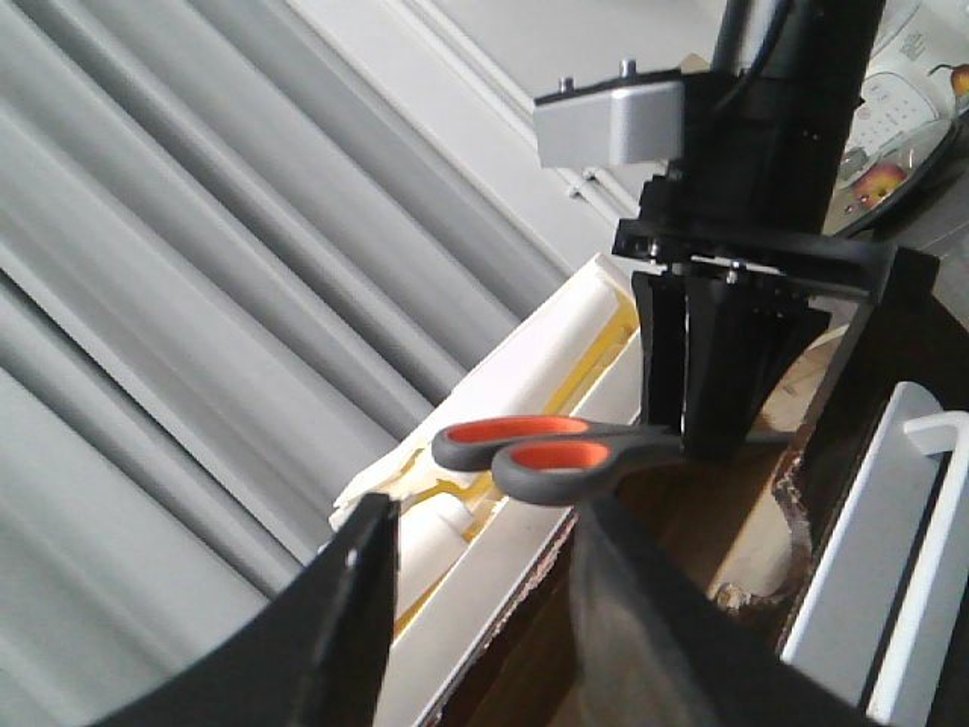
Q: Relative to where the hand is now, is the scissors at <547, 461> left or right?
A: I'm going with right.
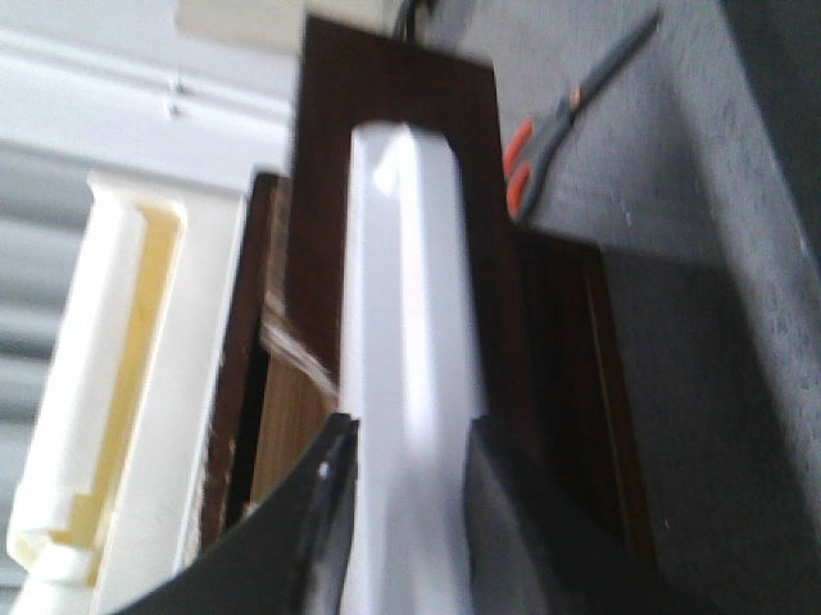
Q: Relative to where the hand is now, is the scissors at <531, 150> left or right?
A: I'm going with right.
